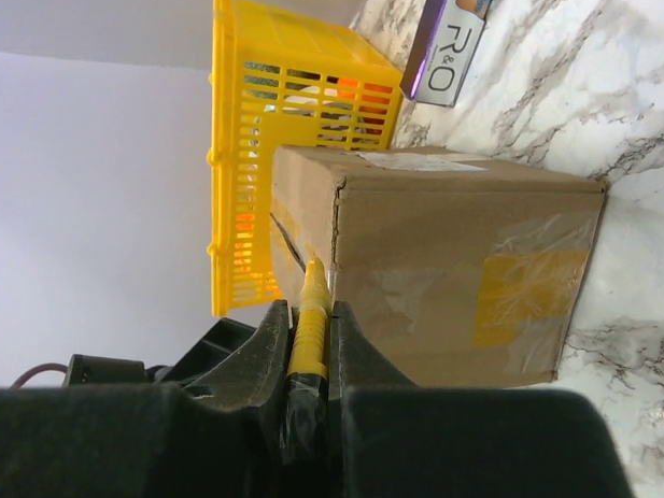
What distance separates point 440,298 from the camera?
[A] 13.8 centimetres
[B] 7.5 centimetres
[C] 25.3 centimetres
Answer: [C]
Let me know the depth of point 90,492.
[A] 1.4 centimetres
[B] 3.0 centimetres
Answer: [B]
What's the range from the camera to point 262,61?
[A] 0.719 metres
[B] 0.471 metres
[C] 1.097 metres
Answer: [B]
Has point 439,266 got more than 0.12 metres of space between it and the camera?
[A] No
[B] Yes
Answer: [B]
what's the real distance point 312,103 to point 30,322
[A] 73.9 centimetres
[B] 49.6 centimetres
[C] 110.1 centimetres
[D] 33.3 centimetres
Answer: [A]
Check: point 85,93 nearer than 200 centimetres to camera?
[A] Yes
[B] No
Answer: [A]
